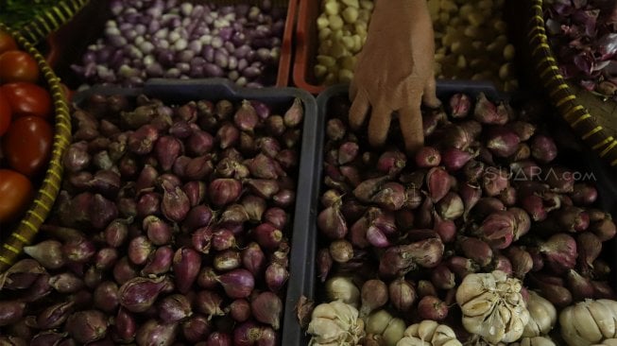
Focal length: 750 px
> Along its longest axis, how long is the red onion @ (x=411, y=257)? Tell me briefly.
Somewhere around 6.0 cm.
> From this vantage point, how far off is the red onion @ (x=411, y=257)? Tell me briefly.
67.2 cm, roughly.
